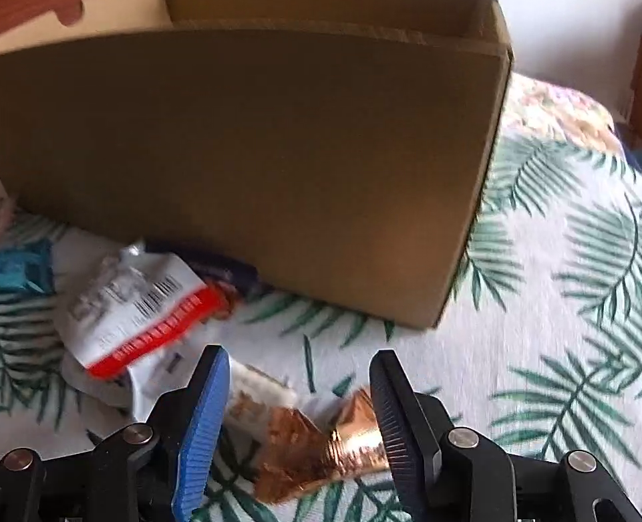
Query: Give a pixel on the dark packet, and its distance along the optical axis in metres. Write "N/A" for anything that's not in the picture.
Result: (236,276), 0.17 m
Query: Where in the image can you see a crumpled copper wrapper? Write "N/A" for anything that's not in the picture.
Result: (310,443)
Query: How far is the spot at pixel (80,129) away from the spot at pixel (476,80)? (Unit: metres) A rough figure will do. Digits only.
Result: 0.16
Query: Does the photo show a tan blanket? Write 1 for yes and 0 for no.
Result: 0
